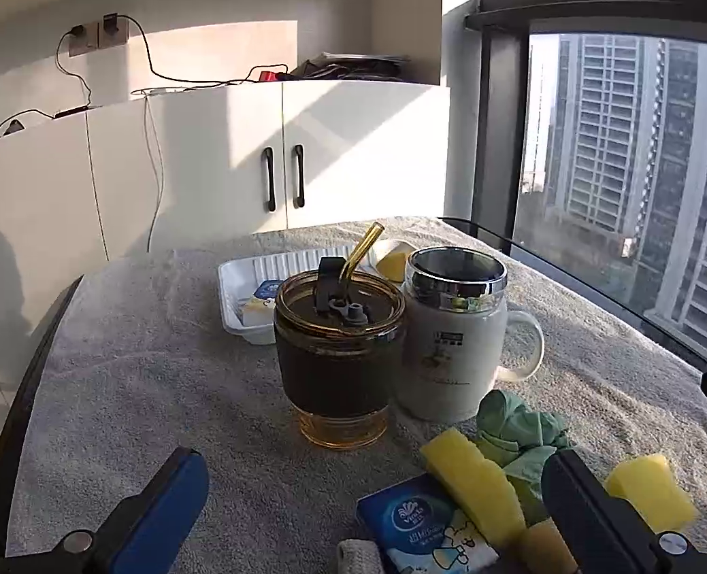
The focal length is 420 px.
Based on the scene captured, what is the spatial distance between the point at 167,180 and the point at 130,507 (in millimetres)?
778

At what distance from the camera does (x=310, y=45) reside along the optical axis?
1.103m

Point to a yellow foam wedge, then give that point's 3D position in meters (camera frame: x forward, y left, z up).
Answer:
[471,493], at (0.188, -0.060, -0.103)

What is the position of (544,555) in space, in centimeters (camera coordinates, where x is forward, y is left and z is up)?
(17.8, -10.5, -14.5)

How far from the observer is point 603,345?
41.1cm

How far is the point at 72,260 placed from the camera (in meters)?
0.713

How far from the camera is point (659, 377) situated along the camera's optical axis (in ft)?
1.163

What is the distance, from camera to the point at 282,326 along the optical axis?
0.258 meters

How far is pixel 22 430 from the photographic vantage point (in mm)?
290

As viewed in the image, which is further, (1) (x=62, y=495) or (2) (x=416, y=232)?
(2) (x=416, y=232)

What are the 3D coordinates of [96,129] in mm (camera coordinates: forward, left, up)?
(645, 480, 309)

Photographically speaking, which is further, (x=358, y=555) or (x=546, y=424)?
(x=546, y=424)

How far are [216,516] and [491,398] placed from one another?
0.199 m

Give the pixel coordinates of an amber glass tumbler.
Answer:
(335, 349)

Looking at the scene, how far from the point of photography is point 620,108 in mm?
676

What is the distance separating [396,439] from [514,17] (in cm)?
85.8

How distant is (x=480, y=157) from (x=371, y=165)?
10.32 inches

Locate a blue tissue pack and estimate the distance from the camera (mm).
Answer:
(427, 537), 194 mm

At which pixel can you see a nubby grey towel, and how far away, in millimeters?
[213,377], 371 millimeters

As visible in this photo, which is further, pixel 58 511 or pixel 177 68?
pixel 177 68

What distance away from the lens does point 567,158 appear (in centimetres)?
85.1
